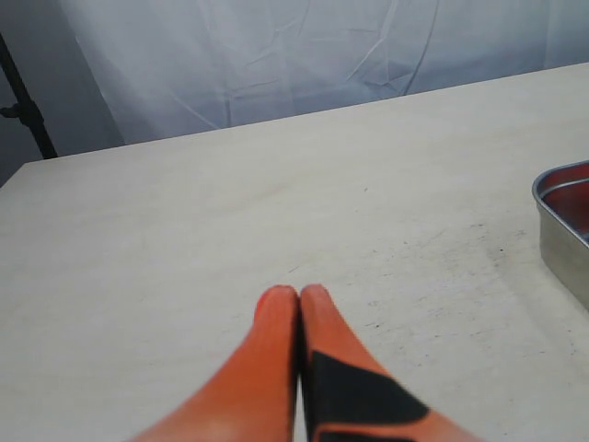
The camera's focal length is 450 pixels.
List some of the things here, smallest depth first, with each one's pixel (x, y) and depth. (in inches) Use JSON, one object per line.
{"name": "silver metal container", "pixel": [560, 194], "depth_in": 13.9}
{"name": "white plastic sheet", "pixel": [162, 69], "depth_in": 27.9}
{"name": "black metal stand", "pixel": [28, 112], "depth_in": 28.1}

